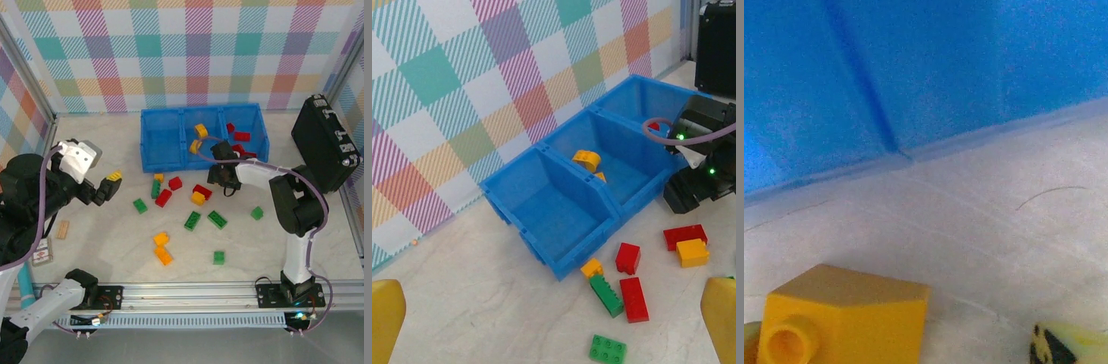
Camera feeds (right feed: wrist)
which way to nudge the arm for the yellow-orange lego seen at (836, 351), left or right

Left.

